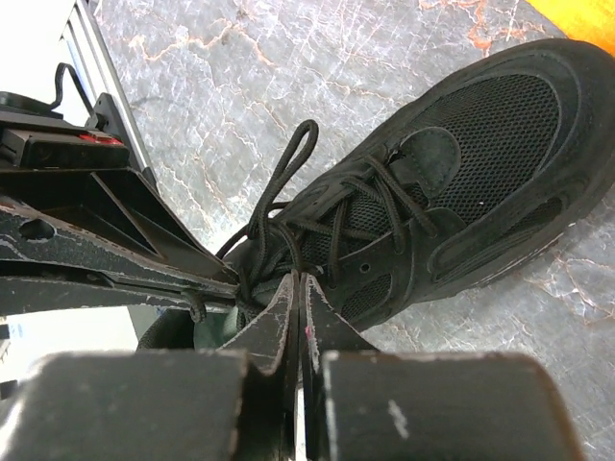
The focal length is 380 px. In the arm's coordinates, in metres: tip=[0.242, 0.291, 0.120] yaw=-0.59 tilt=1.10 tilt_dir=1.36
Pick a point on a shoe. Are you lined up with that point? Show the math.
Shoe: pixel (464, 186)
Where the gripper would land, going straight down: (403, 278)
Error right in the picture: about 0.055 m
Error up in the picture: about 0.038 m
Picture right, in the arm's axes = (cos(yaw), sin(yaw)) = (cos(-0.59), sin(-0.59)) = (0.831, -0.556)
Picture up, in the arm's axes = (-sin(yaw), cos(yaw)) = (0.556, 0.831)
Move = error right * picture right + error up * picture up = 0.055 * (0.831, -0.556) + 0.038 * (0.556, 0.831) = (0.067, 0.001) m
New position = tip + move = (0.242, 0.291) + (0.067, 0.001) = (0.309, 0.292) m
Distance to move = sqrt(0.067^2 + 0.001^2) = 0.067 m
Lined up (within 0.02 m)? 0.067 >= 0.02, so no
